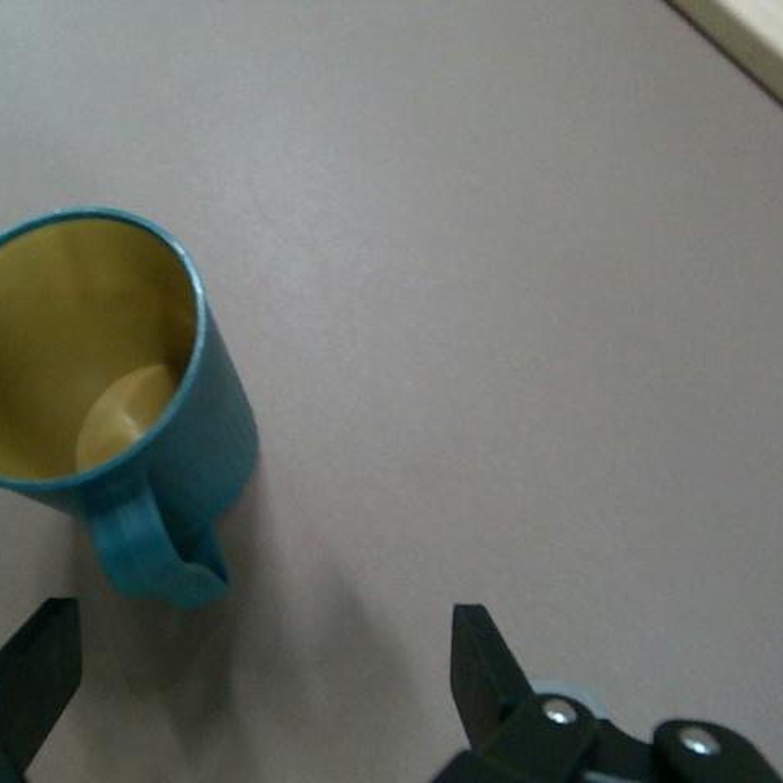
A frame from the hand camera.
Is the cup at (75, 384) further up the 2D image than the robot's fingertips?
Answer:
Yes.
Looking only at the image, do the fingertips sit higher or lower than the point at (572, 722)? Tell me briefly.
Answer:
In the image, the fingertips appear higher than the point at (572, 722).
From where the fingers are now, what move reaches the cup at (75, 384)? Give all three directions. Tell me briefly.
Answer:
7.8 cm to the left, 6.1 cm up and 8.1 cm forward, relative to the hand.
